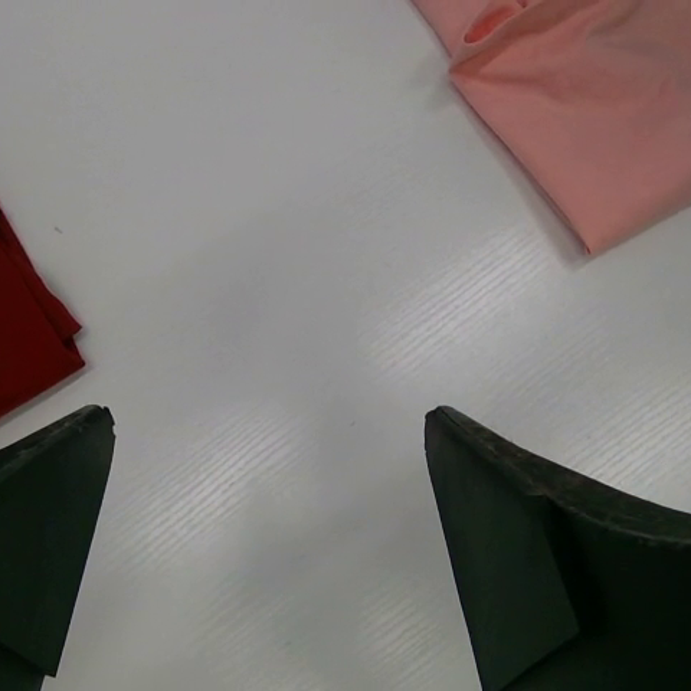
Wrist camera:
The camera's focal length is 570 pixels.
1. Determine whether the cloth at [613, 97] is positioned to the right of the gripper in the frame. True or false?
True.
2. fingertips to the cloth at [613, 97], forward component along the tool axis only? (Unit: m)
0.276m.
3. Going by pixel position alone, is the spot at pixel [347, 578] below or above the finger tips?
Below.
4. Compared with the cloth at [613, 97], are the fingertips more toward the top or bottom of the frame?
Bottom.
